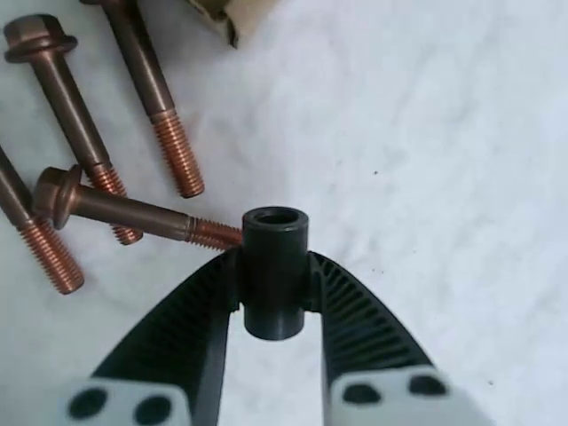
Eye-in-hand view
Measured from the camera, the closer of point (131, 12) and point (448, 186) is point (131, 12).
The depth of point (502, 396) is 18 cm.
Of the two, point (57, 132) and point (535, 295), the one nearest the camera is point (57, 132).
Point (227, 109) appears at a camera distance of 14 cm.
Relative to the camera, point (244, 164) sits at a depth of 15 cm.
The distance separating point (57, 132) and point (131, 12) is roughly 5 cm.
